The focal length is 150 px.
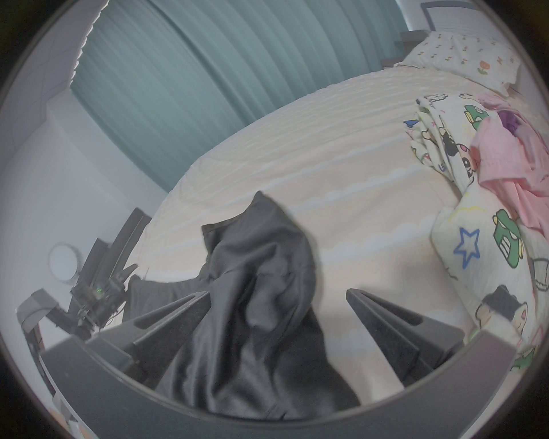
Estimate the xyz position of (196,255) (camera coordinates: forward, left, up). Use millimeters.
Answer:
(250, 142, -65)

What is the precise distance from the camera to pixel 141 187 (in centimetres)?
167.8

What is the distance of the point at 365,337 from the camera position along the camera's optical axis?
79 millimetres

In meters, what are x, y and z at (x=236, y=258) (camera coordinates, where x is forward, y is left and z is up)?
(0.169, 0.045, -0.045)

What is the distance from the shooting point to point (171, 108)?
1.073m

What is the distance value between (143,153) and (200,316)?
2.390m

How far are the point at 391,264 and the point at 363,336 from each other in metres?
0.061

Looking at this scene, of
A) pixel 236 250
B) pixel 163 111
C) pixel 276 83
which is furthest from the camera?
pixel 163 111

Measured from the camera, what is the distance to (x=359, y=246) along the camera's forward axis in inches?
4.84

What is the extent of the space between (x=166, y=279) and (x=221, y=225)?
185mm

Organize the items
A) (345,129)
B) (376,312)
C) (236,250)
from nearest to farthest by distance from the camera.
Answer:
(376,312) → (236,250) → (345,129)

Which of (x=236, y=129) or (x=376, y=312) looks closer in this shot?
(x=376, y=312)

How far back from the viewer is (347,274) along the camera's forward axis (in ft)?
0.376

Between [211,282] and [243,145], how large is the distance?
553 mm

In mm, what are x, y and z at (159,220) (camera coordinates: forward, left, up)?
(630, 577, -1)

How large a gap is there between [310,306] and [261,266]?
0.207ft

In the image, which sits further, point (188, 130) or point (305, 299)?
point (188, 130)

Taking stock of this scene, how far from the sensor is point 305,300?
4.33 inches

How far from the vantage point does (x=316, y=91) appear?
654 millimetres

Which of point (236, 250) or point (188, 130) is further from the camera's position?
point (188, 130)

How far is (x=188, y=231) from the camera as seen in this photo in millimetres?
333

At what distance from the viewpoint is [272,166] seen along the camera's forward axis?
0.304 meters

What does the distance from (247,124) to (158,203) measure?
1.781 m
